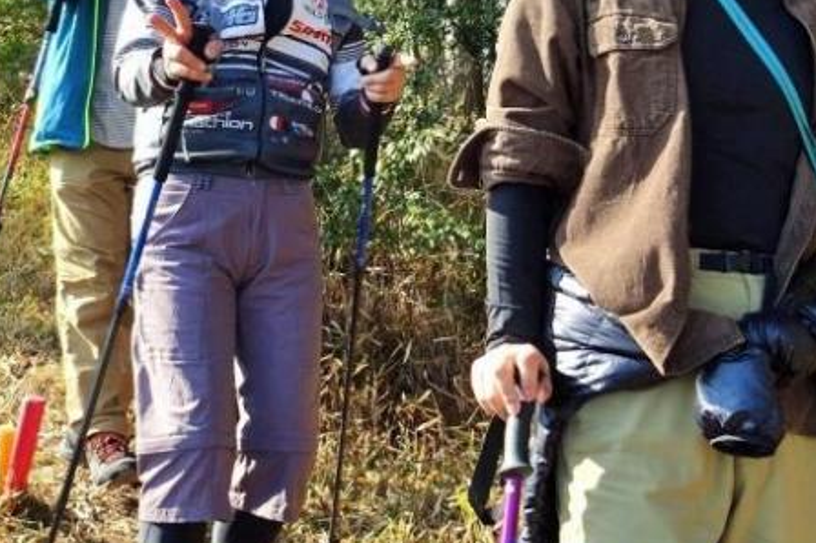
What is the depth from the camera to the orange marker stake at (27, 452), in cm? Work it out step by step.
Edge pixels: (35, 395), (11, 497)
Actual size across the view ≈ 34.0 cm
Size in pixels = √((35 − 11)² + (497 − 395)²) = 105 px
Focal length ≈ 1220 px
Depth = focal length × actual size / size in pixels = 1220 × 34.0 / 105 = 395.0 cm
